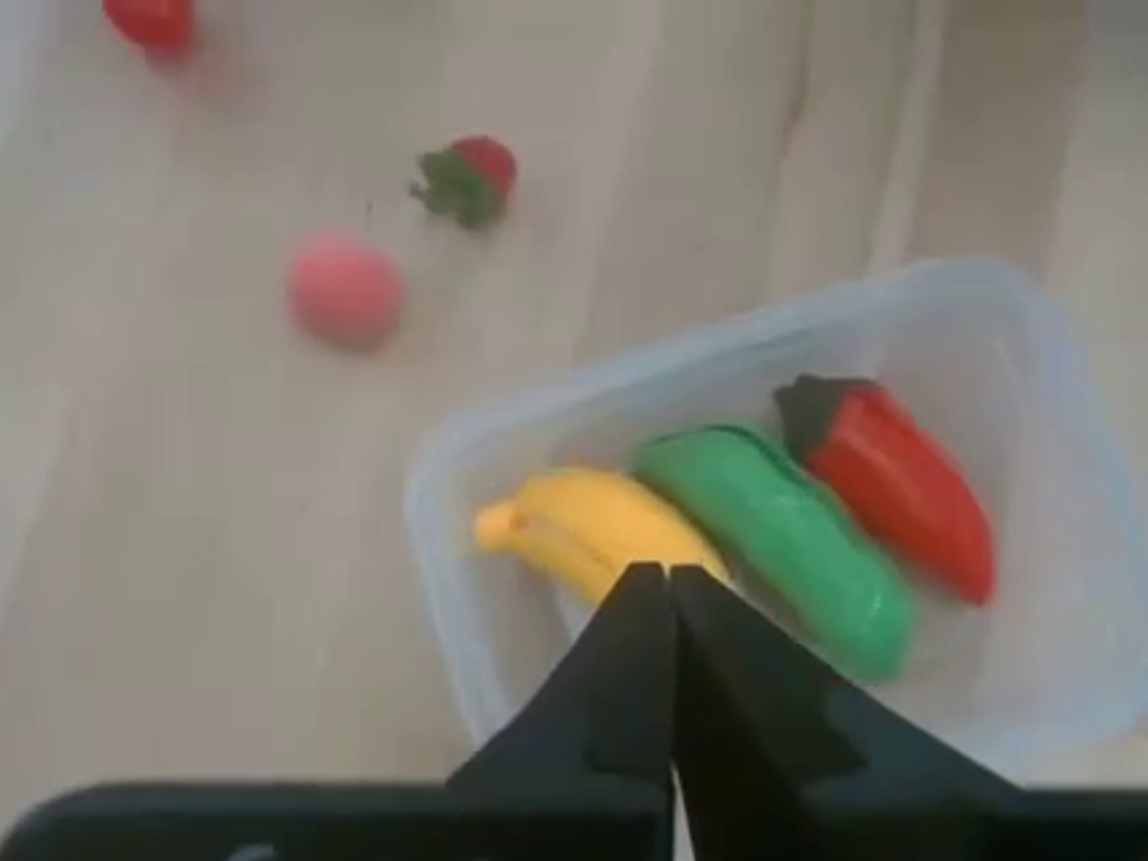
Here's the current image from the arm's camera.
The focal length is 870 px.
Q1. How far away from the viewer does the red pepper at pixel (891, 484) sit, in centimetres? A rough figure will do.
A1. 24 centimeters

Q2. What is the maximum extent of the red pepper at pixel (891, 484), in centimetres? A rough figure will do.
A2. 8 centimeters

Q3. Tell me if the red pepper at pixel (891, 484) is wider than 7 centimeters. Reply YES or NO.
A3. NO

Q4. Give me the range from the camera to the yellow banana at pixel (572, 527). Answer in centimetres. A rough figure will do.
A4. 23 centimeters

